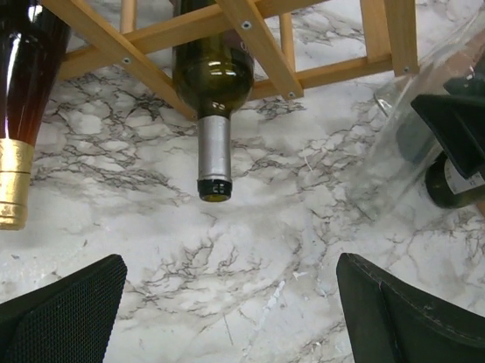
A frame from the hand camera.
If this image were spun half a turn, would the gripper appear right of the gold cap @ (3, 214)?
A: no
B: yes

A

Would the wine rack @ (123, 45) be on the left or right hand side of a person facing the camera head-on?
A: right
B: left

A

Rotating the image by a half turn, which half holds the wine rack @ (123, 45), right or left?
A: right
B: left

A

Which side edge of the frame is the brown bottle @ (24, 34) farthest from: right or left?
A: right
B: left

A

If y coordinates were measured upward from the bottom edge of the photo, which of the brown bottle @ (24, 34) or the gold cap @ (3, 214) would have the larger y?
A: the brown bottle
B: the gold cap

A

